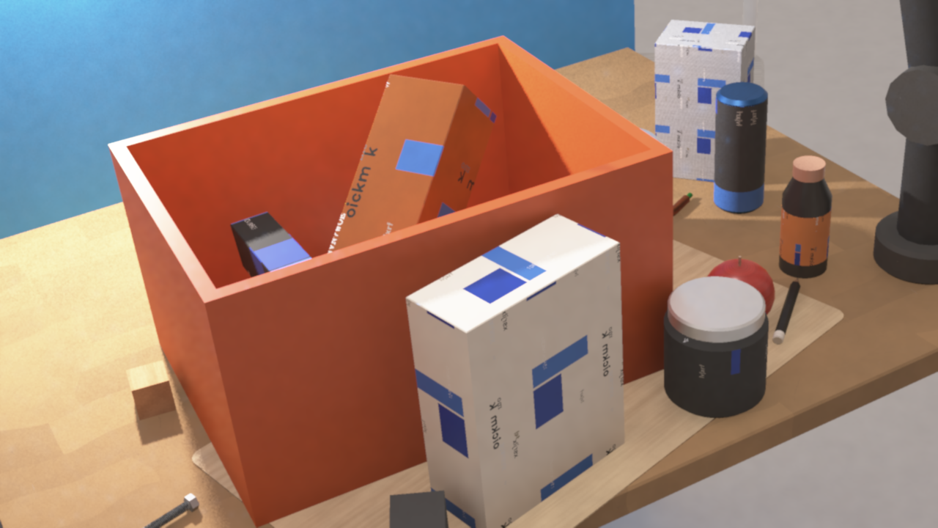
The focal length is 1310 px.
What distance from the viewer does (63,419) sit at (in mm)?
1205

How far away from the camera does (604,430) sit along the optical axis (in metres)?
1.082

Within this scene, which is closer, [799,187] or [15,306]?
[799,187]

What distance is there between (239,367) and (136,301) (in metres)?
0.422

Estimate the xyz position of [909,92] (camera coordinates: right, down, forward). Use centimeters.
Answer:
(39.8, -15.5, 118.9)

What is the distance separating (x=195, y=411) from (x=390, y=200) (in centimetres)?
27.4

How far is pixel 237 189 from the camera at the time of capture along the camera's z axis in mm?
1240

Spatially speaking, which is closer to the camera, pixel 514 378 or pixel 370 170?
pixel 514 378

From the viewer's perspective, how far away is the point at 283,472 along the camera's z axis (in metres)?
1.047

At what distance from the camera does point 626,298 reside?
113.0cm

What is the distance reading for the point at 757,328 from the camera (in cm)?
109.0

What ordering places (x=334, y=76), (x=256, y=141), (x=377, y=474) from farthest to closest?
(x=334, y=76) → (x=256, y=141) → (x=377, y=474)

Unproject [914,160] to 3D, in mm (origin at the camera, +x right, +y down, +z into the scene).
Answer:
(418, -97, 1231)

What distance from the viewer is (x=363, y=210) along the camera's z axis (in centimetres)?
111.8

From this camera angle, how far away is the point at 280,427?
1025 millimetres

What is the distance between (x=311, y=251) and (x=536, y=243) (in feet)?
1.189

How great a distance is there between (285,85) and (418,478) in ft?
2.141
